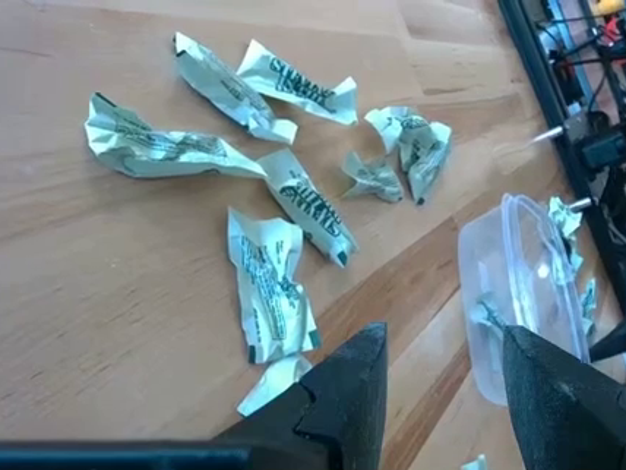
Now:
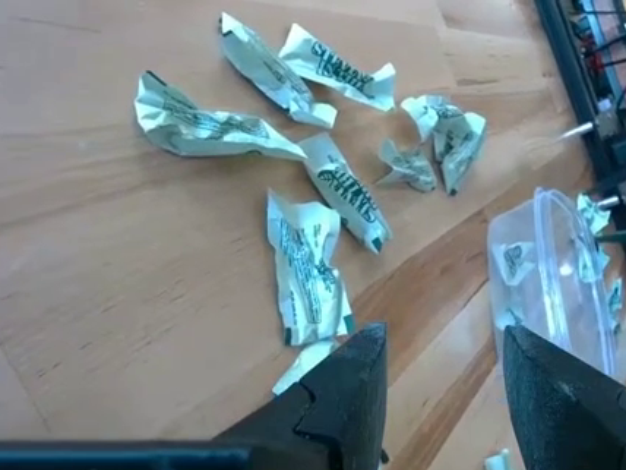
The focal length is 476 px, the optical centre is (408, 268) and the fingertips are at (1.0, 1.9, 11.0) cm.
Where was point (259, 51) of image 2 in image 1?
[215, 70]
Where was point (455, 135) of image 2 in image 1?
[421, 145]
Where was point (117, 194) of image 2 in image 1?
[69, 218]
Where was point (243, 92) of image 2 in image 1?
[200, 111]
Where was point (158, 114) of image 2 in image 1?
[110, 137]
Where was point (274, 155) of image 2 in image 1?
[232, 174]
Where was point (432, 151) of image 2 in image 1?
[398, 162]
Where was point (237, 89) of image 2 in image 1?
[194, 108]
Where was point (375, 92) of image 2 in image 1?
[336, 106]
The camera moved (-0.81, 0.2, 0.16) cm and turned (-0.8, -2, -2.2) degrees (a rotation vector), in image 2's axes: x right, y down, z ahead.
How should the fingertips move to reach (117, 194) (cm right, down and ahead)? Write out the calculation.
In image 1: (69, 218)
Lens distortion: small, but the parallax is too slight for a reliable depth
Estimated depth ~ 13.9 cm
Right of the camera = (x - centre x) * depth / focal length = (117 - 408) * 13.9 / 476 = -8.5 cm
Down from the camera = (y - centre y) * depth / focal length = (194 - 268) * 13.9 / 476 = -2.2 cm
Offset = (right, down, depth) - fingertips = (-8.5, -2.2, 13.9) - (1.0, 1.9, 11.0) = (-9.5, -4.1, 2.9) cm
Would the fingertips close on that exact spot? no
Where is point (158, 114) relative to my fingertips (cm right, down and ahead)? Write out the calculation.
In image 1: (110, 137)
Lens distortion: small, but the parallax is too slight for a reliable depth
Estimated depth ~ 14.8 cm
Right of the camera = (x - centre x) * depth / focal length = (158 - 408) * 14.8 / 476 = -7.8 cm
Down from the camera = (y - centre y) * depth / focal length = (114 - 268) * 14.8 / 476 = -4.8 cm
Offset = (right, down, depth) - fingertips = (-7.8, -4.8, 14.8) - (1.0, 1.9, 11.0) = (-8.8, -6.7, 3.8) cm
Would the fingertips close on that exact spot? no
